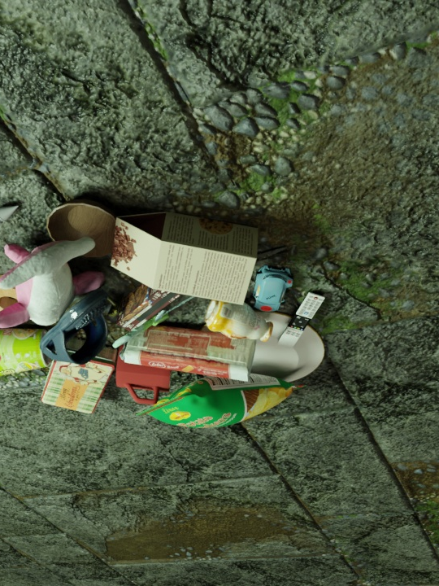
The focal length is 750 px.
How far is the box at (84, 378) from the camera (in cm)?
145.4
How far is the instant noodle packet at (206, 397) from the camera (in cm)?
135.5
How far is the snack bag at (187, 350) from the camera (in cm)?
128.2
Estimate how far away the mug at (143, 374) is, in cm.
134.7
